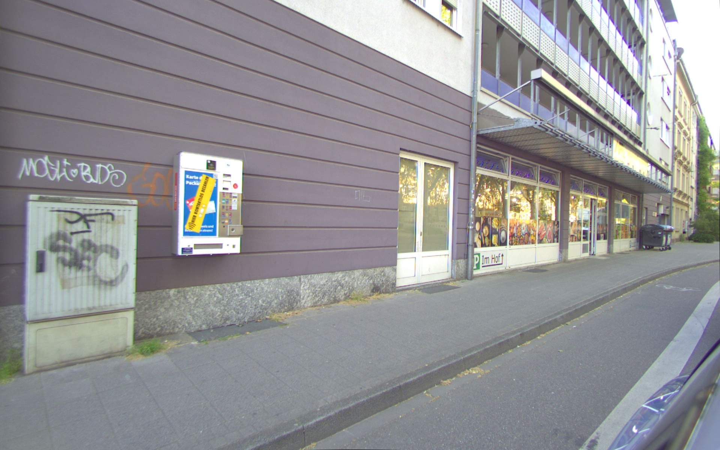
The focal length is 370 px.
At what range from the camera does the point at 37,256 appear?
9.77 feet

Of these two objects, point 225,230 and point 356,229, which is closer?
point 225,230

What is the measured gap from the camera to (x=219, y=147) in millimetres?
4308

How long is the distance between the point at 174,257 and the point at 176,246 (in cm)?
14

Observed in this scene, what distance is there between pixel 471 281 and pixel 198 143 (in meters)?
5.88

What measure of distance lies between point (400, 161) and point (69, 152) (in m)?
4.61

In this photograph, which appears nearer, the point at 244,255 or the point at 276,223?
the point at 244,255

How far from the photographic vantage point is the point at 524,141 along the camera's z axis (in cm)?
988

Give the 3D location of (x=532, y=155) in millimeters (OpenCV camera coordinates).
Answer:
(4986, -1775, 10487)

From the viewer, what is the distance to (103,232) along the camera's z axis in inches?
129

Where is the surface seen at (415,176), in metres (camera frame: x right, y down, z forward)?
(1.16, -0.81, 7.14)

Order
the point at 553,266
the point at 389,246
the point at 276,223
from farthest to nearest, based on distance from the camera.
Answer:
the point at 553,266
the point at 389,246
the point at 276,223

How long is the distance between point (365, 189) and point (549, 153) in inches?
292

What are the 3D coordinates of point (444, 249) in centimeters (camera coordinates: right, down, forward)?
(186, 59, 775)

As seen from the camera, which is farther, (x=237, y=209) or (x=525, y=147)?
(x=525, y=147)

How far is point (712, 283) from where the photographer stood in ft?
31.8

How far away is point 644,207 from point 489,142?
18409mm

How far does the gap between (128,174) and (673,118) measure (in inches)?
1444

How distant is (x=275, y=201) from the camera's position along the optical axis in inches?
191

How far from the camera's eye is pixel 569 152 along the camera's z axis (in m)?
10.4

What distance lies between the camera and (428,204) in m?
7.45

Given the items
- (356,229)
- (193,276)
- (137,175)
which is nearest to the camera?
(137,175)

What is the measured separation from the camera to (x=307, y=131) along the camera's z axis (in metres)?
5.16
